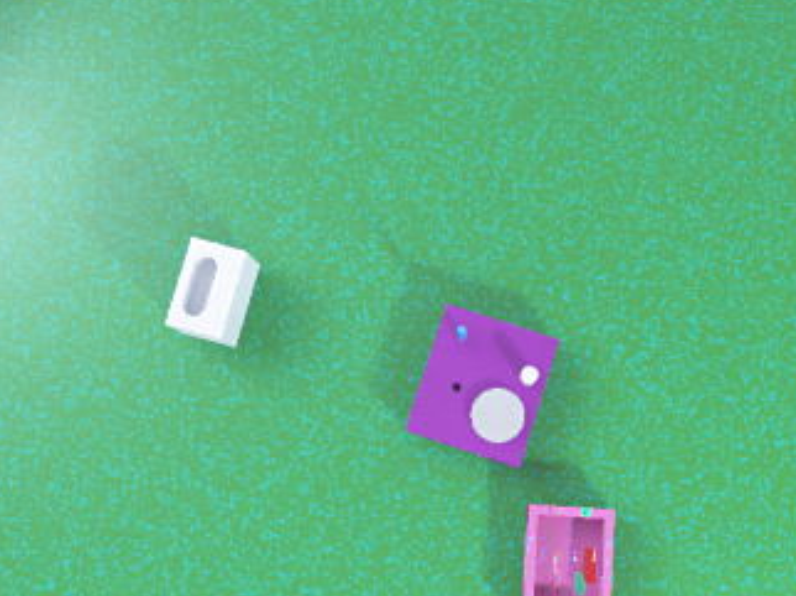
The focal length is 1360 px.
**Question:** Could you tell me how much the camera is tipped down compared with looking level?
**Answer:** around 82°

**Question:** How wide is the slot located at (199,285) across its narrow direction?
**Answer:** around 1.8 cm

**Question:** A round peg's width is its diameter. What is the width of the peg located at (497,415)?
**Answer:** around 4.0 cm

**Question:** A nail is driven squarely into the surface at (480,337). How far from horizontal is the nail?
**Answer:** around 90°

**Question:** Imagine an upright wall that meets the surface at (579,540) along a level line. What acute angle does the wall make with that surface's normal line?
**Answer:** around 0°

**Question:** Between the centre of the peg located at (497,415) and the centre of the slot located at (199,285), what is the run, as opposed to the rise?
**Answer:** around 24.0 cm

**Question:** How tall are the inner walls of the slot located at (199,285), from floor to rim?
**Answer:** around 1.8 cm

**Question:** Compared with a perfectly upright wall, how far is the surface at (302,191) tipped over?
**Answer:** around 90°

